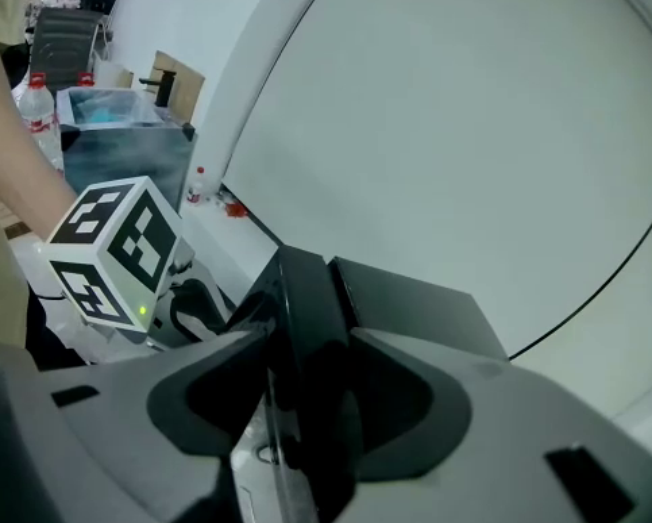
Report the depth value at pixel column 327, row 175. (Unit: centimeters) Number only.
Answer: 78.3
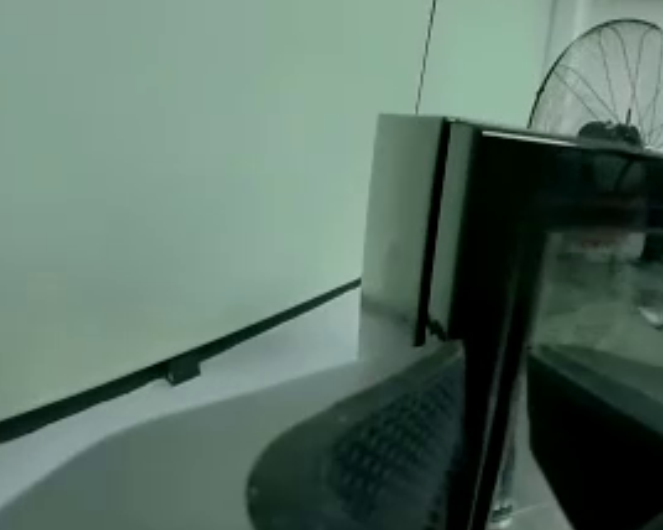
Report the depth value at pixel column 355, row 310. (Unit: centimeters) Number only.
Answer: 128.1
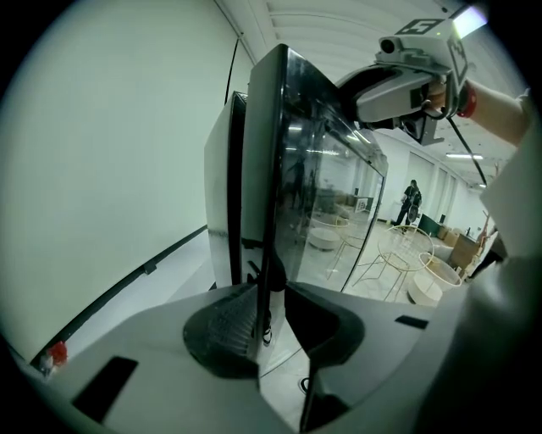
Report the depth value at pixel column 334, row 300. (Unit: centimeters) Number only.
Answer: 6.2
